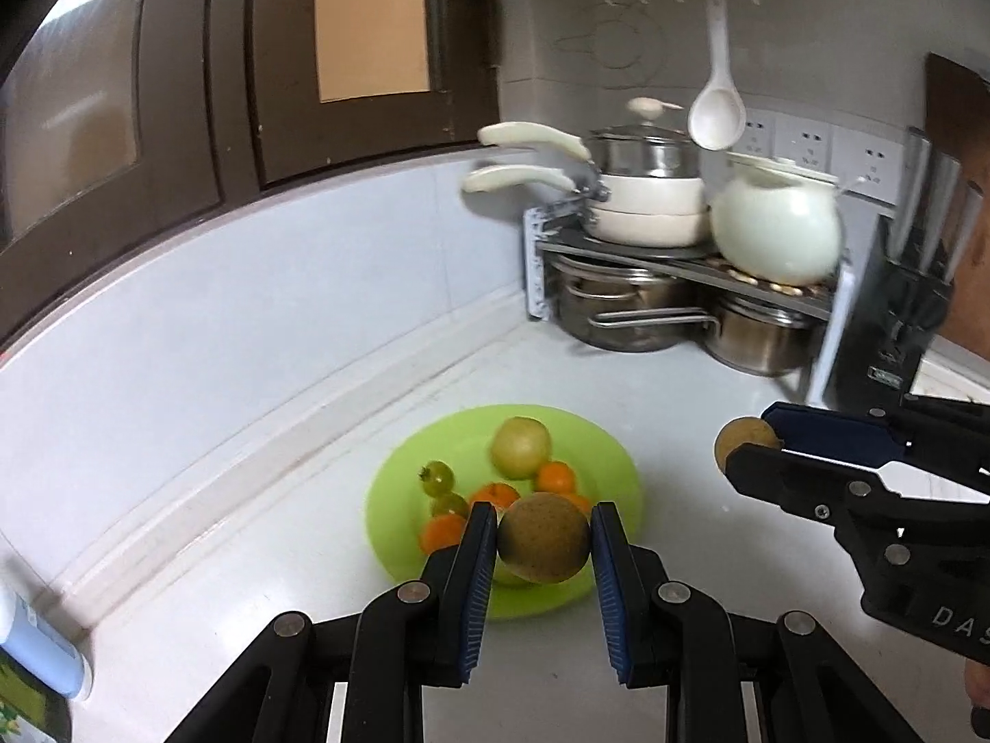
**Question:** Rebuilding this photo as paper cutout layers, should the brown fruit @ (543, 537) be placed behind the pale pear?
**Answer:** no

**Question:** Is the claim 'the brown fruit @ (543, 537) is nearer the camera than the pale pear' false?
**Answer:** no

